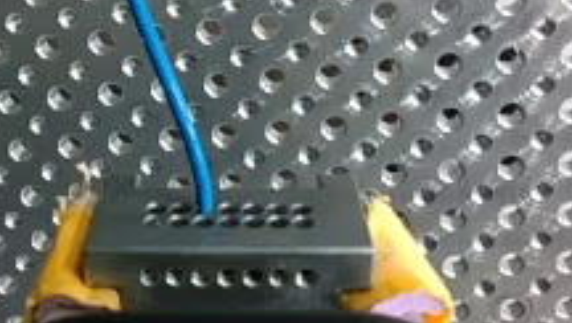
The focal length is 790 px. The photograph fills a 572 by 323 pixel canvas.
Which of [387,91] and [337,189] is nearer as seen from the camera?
[337,189]

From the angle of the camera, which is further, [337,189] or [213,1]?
[213,1]

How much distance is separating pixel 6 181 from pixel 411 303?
22.9cm

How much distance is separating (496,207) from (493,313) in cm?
4.6

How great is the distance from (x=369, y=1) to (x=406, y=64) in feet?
0.085

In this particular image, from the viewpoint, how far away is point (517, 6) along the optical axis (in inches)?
10.54

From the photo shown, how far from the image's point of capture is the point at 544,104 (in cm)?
28.1

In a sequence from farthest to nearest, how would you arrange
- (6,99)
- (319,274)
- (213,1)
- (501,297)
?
(501,297) → (6,99) → (213,1) → (319,274)

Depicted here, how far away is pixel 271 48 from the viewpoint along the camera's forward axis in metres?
0.277

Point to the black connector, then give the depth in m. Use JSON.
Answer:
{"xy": [229, 260], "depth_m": 0.113}

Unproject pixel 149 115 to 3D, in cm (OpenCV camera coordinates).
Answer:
(-5.1, -1.7, 29.2)

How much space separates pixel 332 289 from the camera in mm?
115

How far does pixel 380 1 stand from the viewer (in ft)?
0.880

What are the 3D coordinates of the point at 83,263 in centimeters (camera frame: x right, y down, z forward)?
(-3.0, 1.5, 11.7)

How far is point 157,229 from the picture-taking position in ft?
0.383

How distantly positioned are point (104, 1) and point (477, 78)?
13.2 cm

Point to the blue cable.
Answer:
[141,6]

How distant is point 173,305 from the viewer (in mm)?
116

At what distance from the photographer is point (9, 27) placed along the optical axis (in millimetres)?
279
